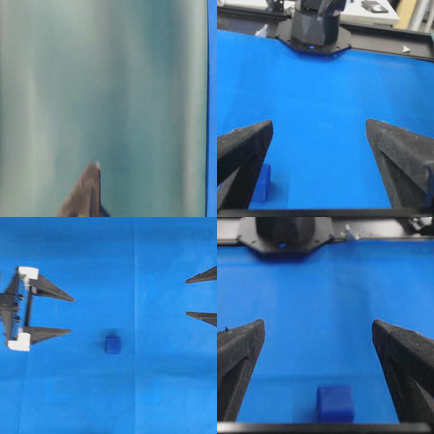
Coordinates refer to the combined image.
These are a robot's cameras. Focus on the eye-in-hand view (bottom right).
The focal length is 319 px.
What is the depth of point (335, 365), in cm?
44.0
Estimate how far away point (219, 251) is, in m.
0.634
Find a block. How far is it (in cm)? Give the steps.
Pixel: (334, 404)
Edge pixels: (316, 404), (352, 404)
Size in the image = 352 - 316 = 36 px
Actual size ~ 4.0 cm
Distance = focal length * actual size / size in the image = 319 * 4.0 / 36 = 35.4 cm
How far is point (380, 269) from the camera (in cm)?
60.9
